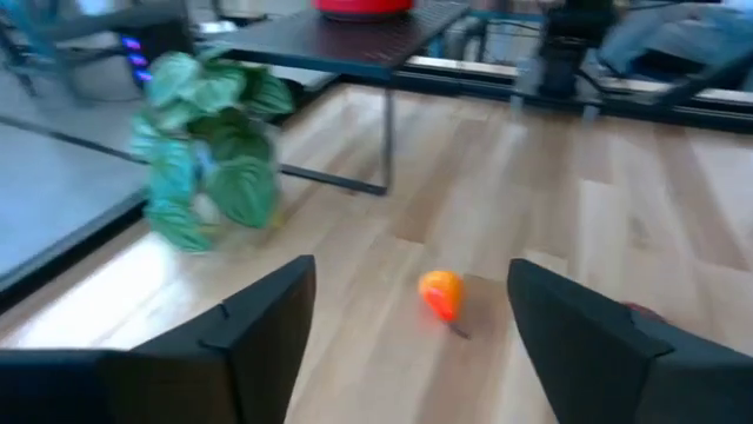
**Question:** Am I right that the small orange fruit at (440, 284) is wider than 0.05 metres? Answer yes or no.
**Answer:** No.

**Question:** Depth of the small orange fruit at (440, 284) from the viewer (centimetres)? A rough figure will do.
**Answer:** 28 centimetres.

